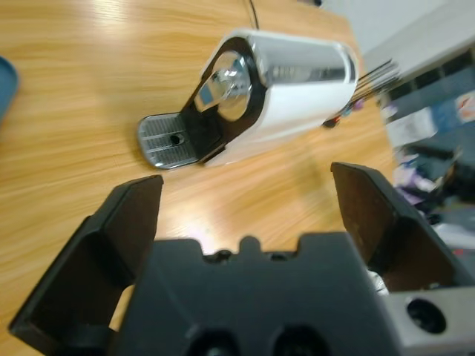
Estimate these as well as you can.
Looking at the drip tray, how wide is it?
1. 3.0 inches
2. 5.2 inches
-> 1. 3.0 inches
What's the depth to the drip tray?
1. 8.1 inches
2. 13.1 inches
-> 2. 13.1 inches
